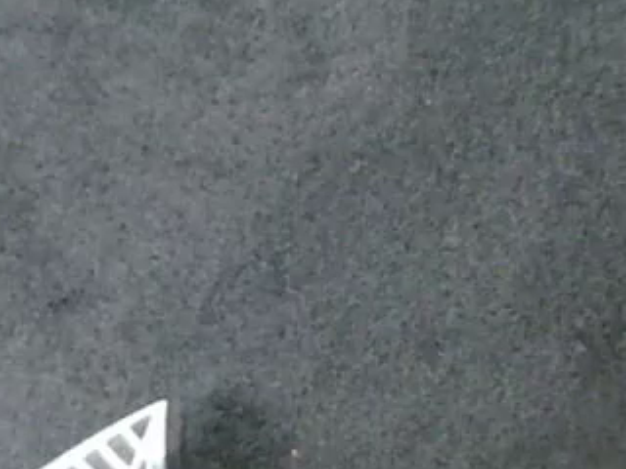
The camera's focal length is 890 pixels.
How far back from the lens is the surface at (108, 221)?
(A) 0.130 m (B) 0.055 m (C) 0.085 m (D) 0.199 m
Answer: (A) 0.130 m
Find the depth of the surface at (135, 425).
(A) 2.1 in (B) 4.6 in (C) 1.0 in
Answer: (B) 4.6 in
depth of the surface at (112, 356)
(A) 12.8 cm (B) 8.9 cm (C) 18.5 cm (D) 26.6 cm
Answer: (A) 12.8 cm
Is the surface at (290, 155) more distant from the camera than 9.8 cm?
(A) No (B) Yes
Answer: (B) Yes
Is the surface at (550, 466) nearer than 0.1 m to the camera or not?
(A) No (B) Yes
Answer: (A) No
